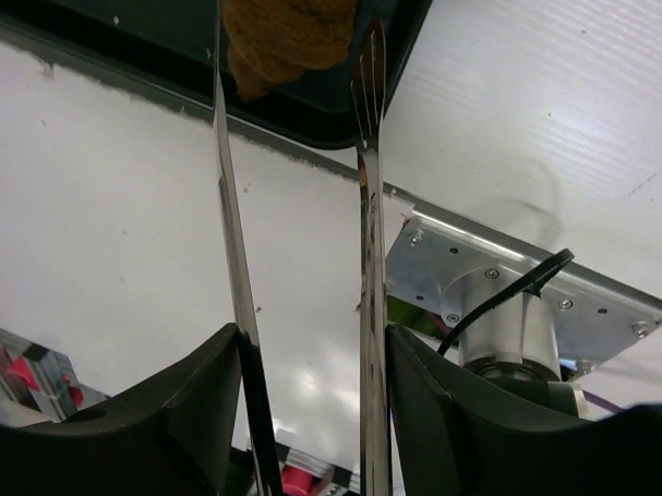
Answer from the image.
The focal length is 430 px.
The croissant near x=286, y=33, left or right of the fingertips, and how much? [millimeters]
Left 13 mm.
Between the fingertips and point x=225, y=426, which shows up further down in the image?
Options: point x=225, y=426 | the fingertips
point x=225, y=426
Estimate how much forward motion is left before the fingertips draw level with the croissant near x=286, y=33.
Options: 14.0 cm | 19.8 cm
14.0 cm
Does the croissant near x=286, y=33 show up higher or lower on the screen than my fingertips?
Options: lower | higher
higher
